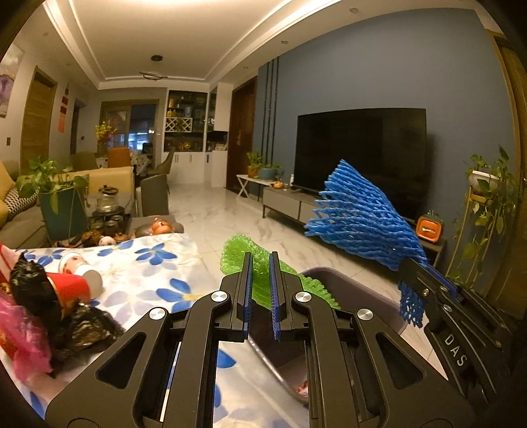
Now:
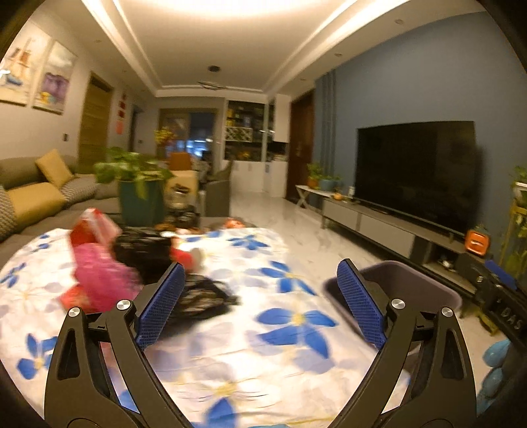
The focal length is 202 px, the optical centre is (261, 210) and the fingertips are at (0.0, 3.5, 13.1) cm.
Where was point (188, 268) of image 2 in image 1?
[78, 297]
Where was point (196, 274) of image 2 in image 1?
[86, 304]
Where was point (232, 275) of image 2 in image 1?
[127, 299]
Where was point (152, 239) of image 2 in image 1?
[29, 277]
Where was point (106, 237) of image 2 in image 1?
[9, 268]
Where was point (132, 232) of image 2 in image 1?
[20, 268]
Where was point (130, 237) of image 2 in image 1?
[18, 273]
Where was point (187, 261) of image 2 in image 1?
[80, 289]
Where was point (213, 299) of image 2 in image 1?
[100, 332]
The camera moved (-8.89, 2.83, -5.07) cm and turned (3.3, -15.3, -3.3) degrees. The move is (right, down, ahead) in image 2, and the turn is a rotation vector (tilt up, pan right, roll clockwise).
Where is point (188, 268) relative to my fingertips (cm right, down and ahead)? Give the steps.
Match in image 1: (78, 297)
Lens distortion: too large to triangulate
Depth ≈ 27.9 cm
Right of the camera ≈ -11.0 cm
Down from the camera ≈ 8.7 cm
From the fingertips = (right, down, depth) - fingertips = (-11.0, 8.7, 27.9) - (0.0, 3.5, 13.1) = (-11.0, 5.2, 14.8) cm
Between the fingers? no
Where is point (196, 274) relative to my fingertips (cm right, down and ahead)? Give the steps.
Match in image 1: (86, 304)
Lens distortion: too large to triangulate
Depth ≈ 24.1 cm
Right of the camera ≈ -8.4 cm
Down from the camera ≈ 8.2 cm
From the fingertips = (right, down, depth) - fingertips = (-8.4, 8.2, 24.1) - (0.0, 3.5, 13.1) = (-8.4, 4.7, 11.0) cm
Between the fingers? no
